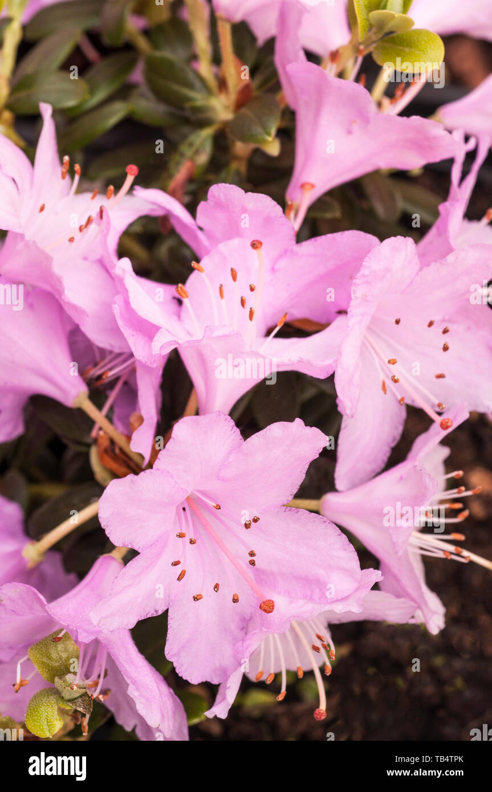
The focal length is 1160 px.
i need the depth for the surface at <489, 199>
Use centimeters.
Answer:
The depth is 34.0 cm.
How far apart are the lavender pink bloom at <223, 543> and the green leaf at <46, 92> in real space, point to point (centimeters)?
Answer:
Around 12.0 cm.
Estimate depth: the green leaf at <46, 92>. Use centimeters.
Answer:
Close to 26.4 cm.
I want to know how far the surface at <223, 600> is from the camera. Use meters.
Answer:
It's 0.202 m away.
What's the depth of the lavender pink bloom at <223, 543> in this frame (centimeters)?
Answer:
Maybe 20.3 cm.
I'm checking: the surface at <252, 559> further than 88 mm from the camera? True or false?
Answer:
True.
